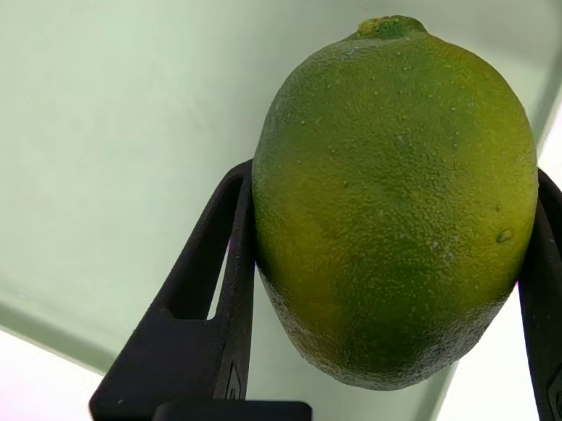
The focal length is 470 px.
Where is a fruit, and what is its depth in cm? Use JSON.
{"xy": [394, 168], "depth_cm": 8.6}
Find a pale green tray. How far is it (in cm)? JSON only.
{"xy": [88, 51], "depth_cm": 25.9}
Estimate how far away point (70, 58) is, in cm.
26.1
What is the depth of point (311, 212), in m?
0.091
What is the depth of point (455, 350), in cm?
10.0
